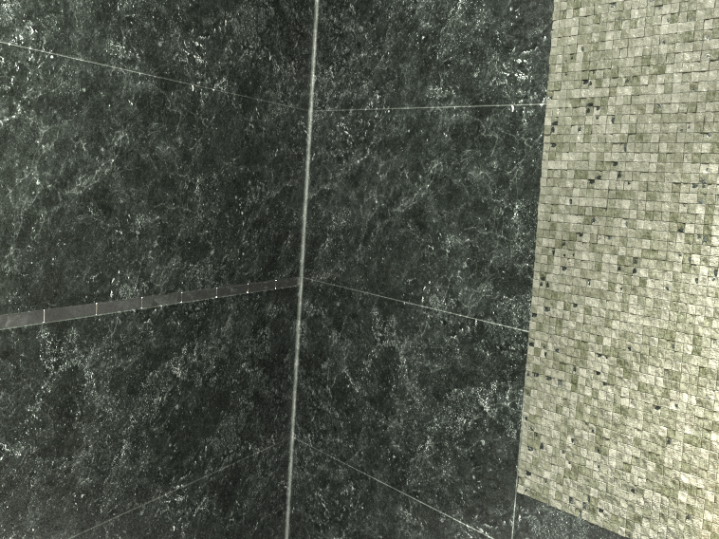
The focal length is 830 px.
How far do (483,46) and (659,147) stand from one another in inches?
24.3

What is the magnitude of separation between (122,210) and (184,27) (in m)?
0.50

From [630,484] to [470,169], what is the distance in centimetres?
89

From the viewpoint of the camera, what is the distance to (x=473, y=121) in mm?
2138

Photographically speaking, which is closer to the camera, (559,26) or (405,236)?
(559,26)

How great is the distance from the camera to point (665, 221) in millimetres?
1667

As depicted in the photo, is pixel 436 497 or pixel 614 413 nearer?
pixel 614 413

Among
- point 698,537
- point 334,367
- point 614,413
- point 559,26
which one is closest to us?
point 698,537

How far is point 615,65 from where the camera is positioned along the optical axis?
5.80 feet

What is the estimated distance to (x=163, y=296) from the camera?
224 cm

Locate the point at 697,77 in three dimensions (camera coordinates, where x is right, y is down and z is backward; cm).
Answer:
(68, -39, -160)

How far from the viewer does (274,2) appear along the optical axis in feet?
8.31

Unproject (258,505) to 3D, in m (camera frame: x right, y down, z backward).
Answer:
(-0.32, 0.76, -2.74)

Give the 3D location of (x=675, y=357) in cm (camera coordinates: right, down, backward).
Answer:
(65, 18, -165)

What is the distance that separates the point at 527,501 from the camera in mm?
1993

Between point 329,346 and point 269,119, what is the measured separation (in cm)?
73

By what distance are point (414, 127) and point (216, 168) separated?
22.1 inches

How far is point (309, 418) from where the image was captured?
2794mm

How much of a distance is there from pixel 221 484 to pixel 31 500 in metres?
0.70

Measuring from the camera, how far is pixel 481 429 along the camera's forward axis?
2.13m

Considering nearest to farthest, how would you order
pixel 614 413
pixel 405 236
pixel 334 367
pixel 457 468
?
pixel 614 413
pixel 457 468
pixel 405 236
pixel 334 367

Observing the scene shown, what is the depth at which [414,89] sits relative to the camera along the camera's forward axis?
2.33 meters

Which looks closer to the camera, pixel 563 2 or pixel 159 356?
pixel 563 2
